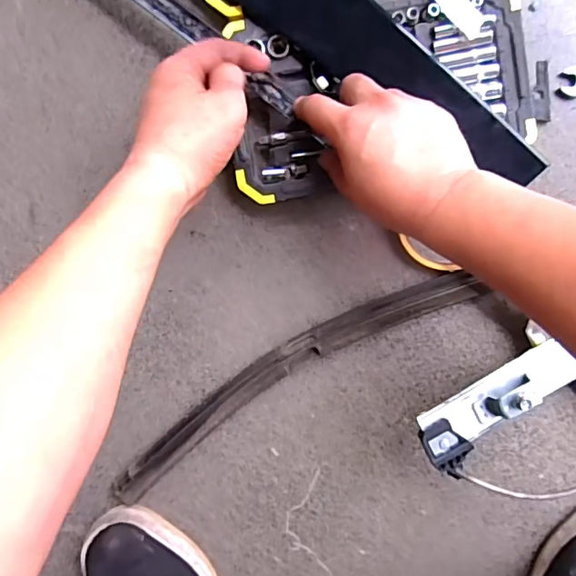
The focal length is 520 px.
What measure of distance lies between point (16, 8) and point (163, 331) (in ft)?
1.053

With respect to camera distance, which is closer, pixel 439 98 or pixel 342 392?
pixel 439 98

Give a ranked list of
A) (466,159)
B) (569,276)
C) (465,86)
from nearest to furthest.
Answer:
(569,276), (466,159), (465,86)

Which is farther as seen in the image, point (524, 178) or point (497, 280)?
point (524, 178)

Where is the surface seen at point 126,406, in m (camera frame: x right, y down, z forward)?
(-0.153, 0.112, 0.513)

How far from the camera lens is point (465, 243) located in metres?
0.300

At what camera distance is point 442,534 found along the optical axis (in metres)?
0.509

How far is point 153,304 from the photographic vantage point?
50.2 centimetres

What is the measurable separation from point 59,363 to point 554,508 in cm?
46.9

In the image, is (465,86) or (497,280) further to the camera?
(465,86)

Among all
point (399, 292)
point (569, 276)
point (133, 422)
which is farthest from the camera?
point (133, 422)

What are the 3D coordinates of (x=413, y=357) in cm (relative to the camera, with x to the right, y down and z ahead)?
(12.0, 6.4, 48.5)

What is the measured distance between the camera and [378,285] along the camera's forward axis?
0.477 meters

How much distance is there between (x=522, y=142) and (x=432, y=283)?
5.62 inches

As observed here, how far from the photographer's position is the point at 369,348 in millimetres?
486

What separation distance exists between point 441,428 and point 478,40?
0.322 metres

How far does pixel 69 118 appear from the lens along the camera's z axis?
47.3 cm

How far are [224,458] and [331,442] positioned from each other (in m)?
0.105

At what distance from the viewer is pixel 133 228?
0.304m

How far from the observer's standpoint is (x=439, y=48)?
0.409 m

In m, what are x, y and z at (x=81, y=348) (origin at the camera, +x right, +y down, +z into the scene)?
(-0.102, 0.029, 0.265)

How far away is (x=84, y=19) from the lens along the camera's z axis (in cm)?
45.8

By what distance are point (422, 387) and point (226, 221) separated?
0.241 metres
